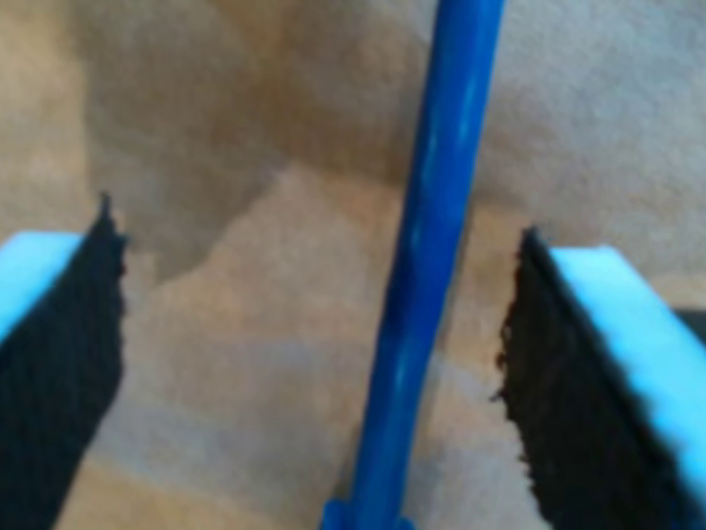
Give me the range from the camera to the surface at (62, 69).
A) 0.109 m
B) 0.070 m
A
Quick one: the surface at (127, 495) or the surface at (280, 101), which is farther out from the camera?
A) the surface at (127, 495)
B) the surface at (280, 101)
A
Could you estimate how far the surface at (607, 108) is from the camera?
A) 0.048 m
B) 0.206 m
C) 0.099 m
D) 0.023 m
C
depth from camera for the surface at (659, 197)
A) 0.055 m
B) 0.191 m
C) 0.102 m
C
